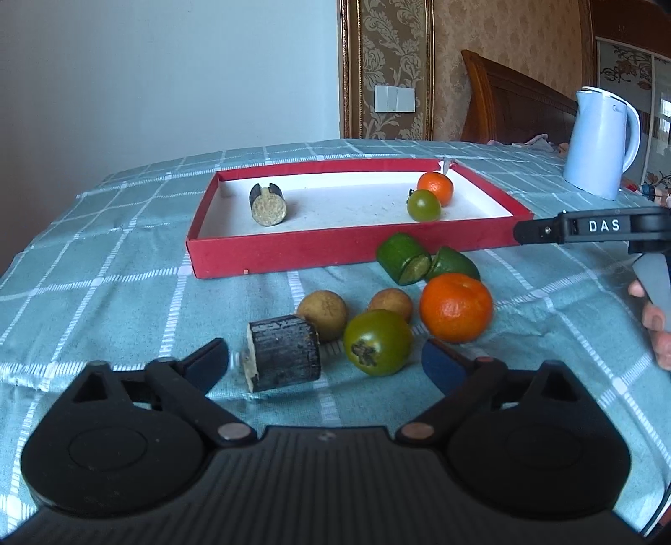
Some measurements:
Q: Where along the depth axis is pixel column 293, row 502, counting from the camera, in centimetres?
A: Depth: 4.0 centimetres.
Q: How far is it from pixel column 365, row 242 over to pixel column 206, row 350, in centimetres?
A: About 15.0 centimetres.
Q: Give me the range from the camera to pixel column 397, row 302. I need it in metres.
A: It's about 0.175 metres away.
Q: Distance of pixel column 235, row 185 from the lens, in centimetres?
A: About 37.1 centimetres from the camera.
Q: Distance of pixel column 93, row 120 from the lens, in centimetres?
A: 60.2 centimetres, roughly.
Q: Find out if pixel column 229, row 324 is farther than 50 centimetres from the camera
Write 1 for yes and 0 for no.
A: 0
